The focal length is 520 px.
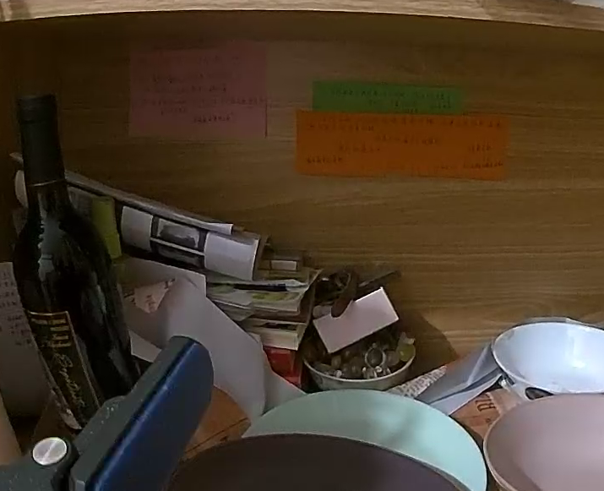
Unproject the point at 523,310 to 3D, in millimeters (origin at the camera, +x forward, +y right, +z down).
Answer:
(523, 236, 75)

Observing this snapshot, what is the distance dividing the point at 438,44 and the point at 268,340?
1.021ft

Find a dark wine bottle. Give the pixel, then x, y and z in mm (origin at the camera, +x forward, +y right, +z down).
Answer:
[62,263], at (311, -157, 15)

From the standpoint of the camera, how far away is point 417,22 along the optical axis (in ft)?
0.939

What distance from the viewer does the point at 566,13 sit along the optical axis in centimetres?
23.9

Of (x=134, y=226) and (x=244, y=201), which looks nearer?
(x=134, y=226)

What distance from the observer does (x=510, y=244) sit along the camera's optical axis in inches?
19.82

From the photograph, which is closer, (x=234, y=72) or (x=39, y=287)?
(x=39, y=287)

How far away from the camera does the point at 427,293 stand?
20.75 inches

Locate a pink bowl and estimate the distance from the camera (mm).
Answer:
(585, 466), 339 mm

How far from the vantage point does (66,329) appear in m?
0.308

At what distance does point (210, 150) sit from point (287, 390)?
0.786 ft

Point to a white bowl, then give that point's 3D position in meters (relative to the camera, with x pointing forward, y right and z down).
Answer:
[568, 360], at (0.470, 0.265, 0.124)

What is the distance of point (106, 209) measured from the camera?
1.249ft

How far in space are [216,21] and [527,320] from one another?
433 millimetres

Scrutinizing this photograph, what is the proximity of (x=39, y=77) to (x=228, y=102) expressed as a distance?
20.0 centimetres

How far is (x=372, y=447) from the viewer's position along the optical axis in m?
0.375

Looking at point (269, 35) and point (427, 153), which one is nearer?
point (269, 35)

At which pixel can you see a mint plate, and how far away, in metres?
[395,428], 0.415 metres

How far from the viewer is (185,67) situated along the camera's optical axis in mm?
484

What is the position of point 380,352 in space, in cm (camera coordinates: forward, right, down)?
(46.0, 6.8, 9.8)

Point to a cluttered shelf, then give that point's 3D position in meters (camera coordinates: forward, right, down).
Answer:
[429,9], at (0.250, 0.064, -0.126)
